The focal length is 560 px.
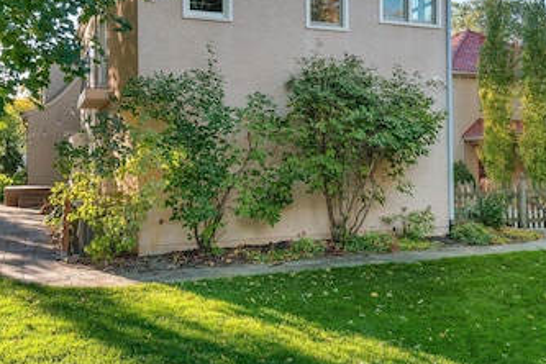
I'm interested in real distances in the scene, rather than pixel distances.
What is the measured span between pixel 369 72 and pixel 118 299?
6503 mm

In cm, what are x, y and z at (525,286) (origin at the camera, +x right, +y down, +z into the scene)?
(340, 139, 753)

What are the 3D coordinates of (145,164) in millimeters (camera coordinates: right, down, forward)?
(-1992, -287, 8947)

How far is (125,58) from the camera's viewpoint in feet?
34.4

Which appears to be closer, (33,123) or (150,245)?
(150,245)

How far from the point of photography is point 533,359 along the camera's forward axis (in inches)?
194

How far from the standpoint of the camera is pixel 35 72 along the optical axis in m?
5.58

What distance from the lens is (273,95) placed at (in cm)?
1045

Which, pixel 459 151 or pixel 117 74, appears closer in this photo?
pixel 117 74

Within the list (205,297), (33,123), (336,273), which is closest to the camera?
(205,297)

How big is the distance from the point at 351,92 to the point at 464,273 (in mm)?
3745

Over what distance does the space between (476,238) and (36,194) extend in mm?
14510

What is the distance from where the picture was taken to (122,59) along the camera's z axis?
10.8 meters

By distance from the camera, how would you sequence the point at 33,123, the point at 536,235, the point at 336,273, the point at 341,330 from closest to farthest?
1. the point at 341,330
2. the point at 336,273
3. the point at 536,235
4. the point at 33,123

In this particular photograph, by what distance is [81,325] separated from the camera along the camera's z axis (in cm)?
592

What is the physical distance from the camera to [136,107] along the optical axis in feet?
30.6

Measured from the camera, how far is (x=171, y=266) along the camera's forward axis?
9.08 metres

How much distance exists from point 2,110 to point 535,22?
51.1 feet

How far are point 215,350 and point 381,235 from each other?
614cm

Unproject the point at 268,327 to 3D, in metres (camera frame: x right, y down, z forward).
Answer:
(-0.04, 1.46, 5.85)

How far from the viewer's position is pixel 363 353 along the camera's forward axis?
5.08 meters

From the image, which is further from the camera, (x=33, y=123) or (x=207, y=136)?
(x=33, y=123)

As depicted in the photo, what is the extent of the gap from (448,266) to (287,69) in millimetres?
4573
